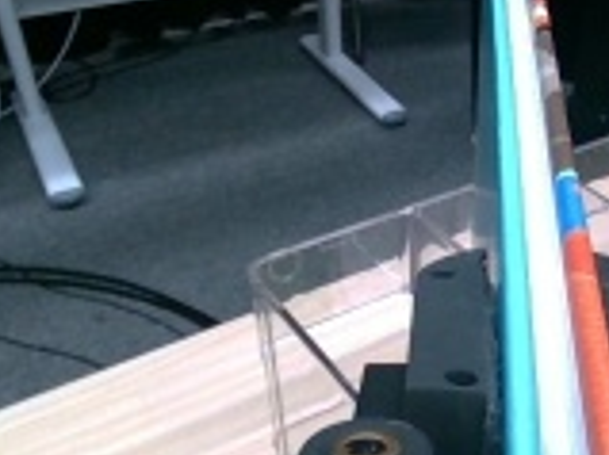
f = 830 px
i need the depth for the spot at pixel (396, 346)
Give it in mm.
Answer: About 494 mm
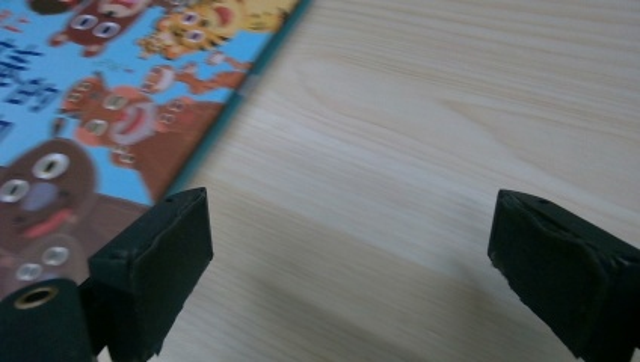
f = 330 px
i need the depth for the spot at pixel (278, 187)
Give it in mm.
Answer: About 131 mm
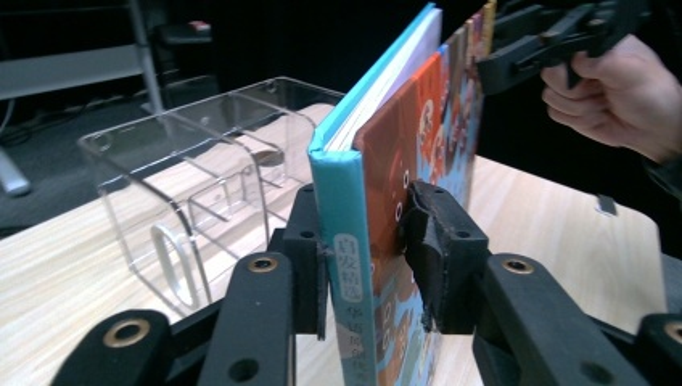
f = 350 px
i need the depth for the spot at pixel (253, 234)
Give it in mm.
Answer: About 402 mm
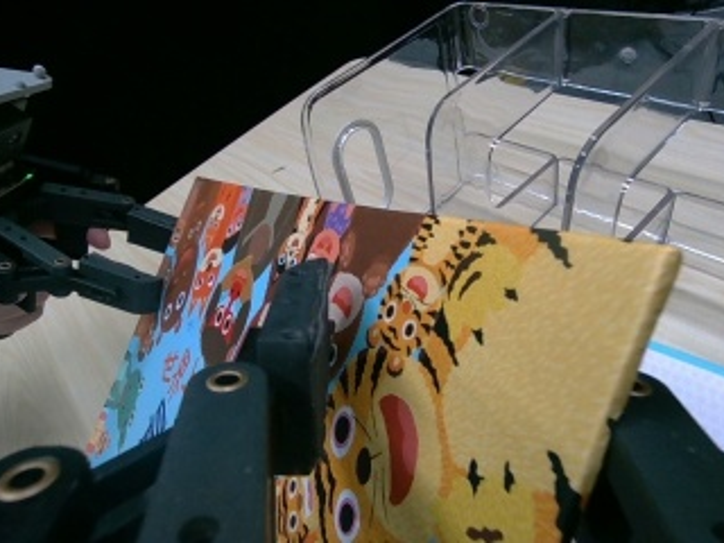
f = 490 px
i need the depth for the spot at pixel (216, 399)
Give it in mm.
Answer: About 65 mm
